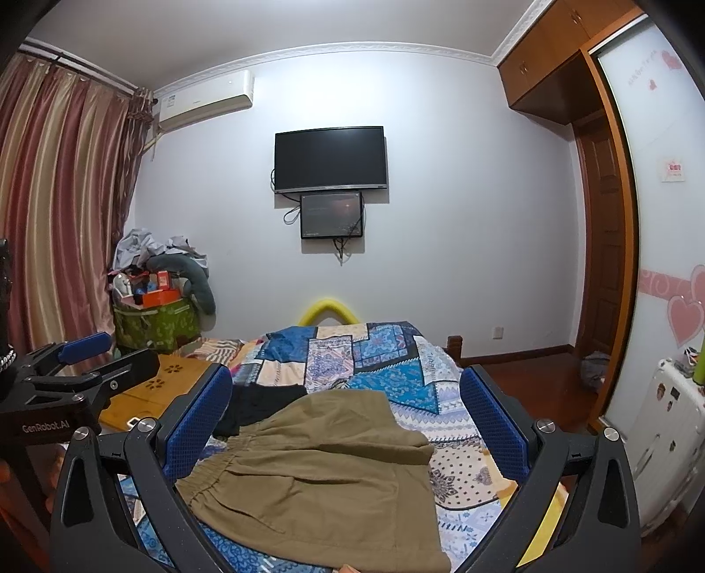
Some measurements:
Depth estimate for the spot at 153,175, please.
around 1.74 m
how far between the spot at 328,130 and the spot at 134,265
around 1.74 m
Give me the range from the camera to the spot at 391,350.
around 0.93 m
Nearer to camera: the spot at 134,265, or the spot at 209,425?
the spot at 209,425
